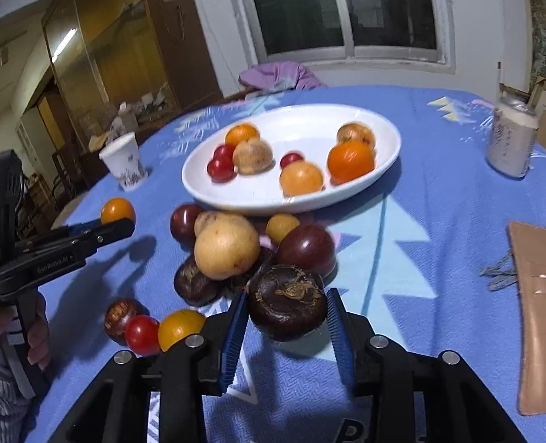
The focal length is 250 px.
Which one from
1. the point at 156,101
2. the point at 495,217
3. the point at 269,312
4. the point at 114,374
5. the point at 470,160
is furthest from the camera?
the point at 156,101

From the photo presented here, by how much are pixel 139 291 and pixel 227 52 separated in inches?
58.21

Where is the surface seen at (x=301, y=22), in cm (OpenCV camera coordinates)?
(14.5, -116.6, 108.9)

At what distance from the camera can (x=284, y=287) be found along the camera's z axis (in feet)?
0.375

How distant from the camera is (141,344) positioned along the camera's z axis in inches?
5.40

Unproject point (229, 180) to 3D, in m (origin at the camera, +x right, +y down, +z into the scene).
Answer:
(-0.051, -0.048, 0.283)

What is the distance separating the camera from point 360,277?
162mm

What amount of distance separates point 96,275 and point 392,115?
49.3cm

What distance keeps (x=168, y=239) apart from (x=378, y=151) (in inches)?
9.84

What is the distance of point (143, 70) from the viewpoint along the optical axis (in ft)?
3.476

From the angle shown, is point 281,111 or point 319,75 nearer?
point 281,111

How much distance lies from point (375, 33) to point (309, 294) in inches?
58.39

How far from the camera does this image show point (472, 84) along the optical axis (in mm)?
837

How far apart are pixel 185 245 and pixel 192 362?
160 mm

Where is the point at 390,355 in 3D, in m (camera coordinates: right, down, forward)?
(0.037, 0.042, 0.063)

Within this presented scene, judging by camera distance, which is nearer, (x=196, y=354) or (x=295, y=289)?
(x=196, y=354)

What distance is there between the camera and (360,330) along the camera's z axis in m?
0.081

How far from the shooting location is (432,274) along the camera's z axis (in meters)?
0.146

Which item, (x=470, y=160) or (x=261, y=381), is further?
(x=470, y=160)

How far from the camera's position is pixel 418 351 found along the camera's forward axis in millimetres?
111

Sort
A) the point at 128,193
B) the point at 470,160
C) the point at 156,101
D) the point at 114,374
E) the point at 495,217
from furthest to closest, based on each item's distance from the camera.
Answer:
the point at 156,101
the point at 128,193
the point at 470,160
the point at 495,217
the point at 114,374

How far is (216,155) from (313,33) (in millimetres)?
1340

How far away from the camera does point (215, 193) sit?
262mm
